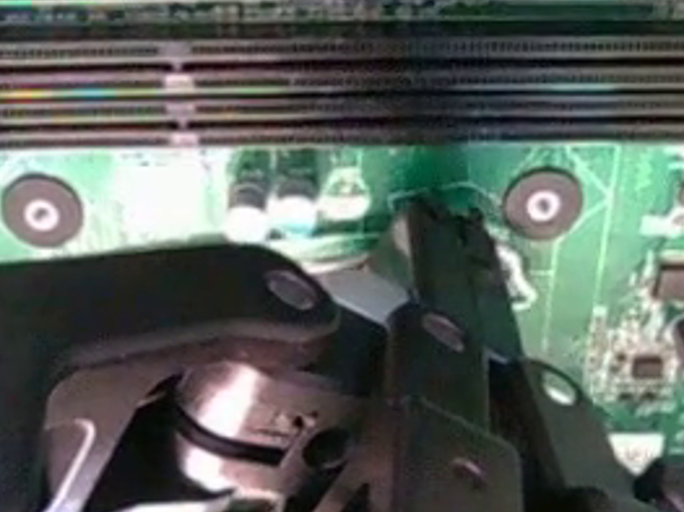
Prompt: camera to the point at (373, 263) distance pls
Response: 6.0 inches

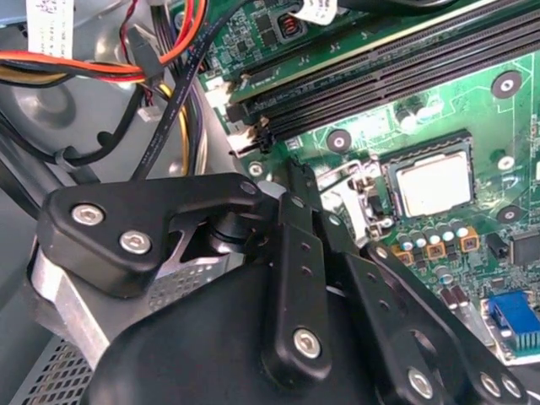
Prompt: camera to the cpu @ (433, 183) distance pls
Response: 6.5 inches

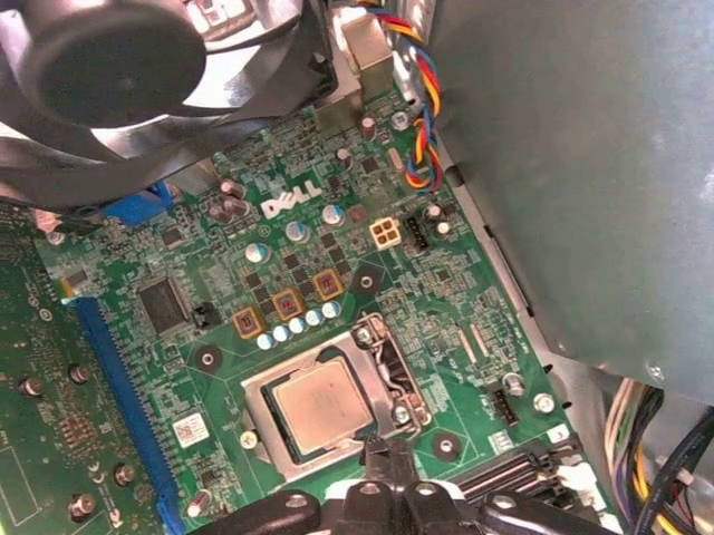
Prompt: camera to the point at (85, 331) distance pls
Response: 7.1 inches

